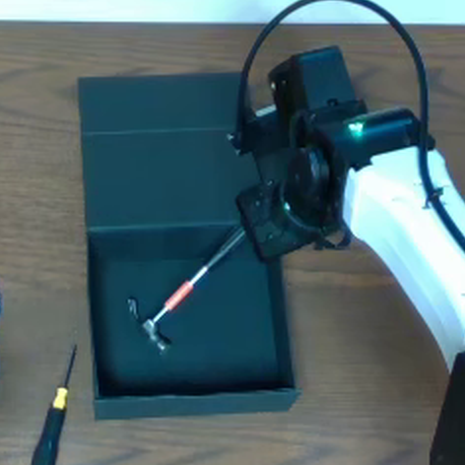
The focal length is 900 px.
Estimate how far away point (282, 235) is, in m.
0.81
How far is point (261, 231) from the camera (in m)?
0.80
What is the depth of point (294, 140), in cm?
73.2
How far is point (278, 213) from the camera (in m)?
0.79
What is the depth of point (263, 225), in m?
0.81
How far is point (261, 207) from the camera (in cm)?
80.6
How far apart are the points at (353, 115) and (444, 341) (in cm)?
22.6
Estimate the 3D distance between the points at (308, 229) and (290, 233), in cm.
2.7
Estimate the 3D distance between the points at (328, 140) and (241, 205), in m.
0.18
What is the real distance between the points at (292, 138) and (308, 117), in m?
0.04
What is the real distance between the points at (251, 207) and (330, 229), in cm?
7.5
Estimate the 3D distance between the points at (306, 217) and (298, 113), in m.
0.09
